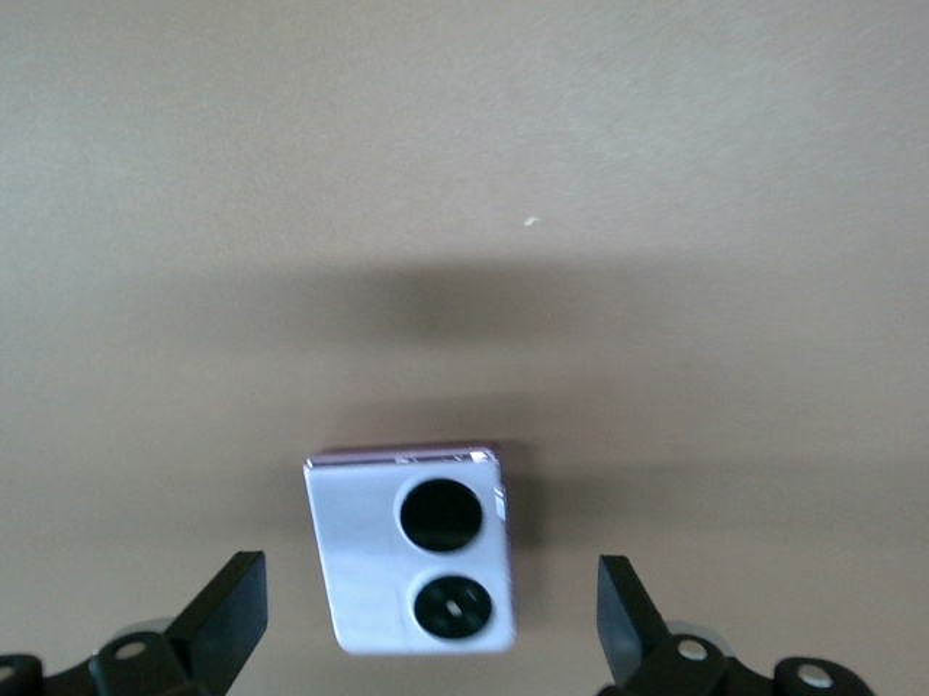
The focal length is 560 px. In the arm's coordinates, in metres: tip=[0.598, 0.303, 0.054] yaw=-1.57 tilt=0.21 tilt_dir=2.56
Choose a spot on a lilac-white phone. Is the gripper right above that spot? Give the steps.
Lilac-white phone: at (412, 547)
Going straight down, the gripper lands at: (454, 493)
Gap right in the image ~ -0.017 m
Gap up in the image ~ -0.024 m
Image right, in the arm's axes = (cos(yaw), sin(yaw)) = (cos(-1.57), sin(-1.57)) = (0.001, -1.000)
Image up, in the arm's axes = (-sin(yaw), cos(yaw)) = (1.000, 0.001)
Move = gap right * image right + gap up * image up = -0.017 * (0.001, -1.000) + (-0.024) * (1.000, 0.001) = (-0.024, 0.017) m
Goal = tip + move = (0.598, 0.303) + (-0.024, 0.017) = (0.574, 0.320) m
Length of the move = sqrt((-0.024)**2 + 0.017**2) = 0.029 m
Lined up (within 0.02 m)? 0.029 >= 0.02, so no
